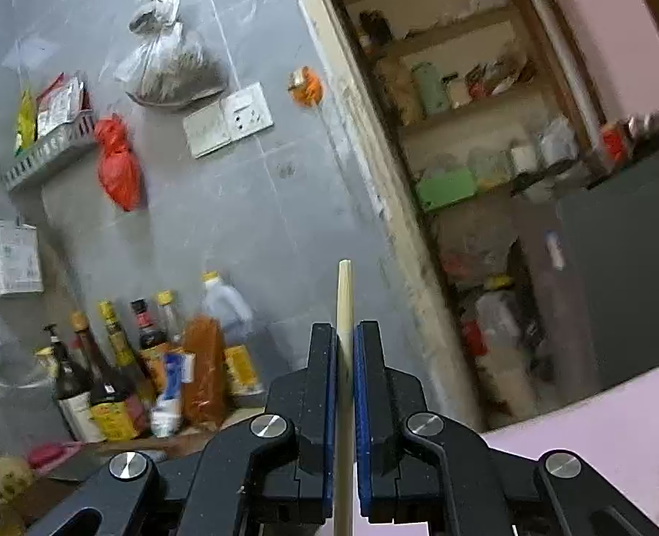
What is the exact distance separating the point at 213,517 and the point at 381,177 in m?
0.736

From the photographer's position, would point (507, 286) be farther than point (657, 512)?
Yes

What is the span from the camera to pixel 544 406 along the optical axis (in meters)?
1.643

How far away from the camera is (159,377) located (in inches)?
33.33

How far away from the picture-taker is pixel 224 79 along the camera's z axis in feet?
2.539

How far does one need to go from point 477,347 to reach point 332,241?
3.529ft

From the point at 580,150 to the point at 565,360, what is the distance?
937 millimetres

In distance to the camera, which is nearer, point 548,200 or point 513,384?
point 548,200

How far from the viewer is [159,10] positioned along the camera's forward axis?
69.2 cm

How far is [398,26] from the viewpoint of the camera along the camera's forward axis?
6.322ft

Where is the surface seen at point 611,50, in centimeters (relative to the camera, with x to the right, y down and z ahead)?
(99.6, -73.6, 122.0)

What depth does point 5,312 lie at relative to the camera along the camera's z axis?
0.755 m

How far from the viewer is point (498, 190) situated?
1.895 m

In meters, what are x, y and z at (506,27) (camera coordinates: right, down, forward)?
(0.856, -1.135, 1.825)

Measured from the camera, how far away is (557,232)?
1.076 meters

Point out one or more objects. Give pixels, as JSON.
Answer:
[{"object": "pale wooden chopstick", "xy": [342, 460]}]

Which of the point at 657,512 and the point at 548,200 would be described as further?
the point at 548,200

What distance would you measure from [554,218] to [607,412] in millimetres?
794
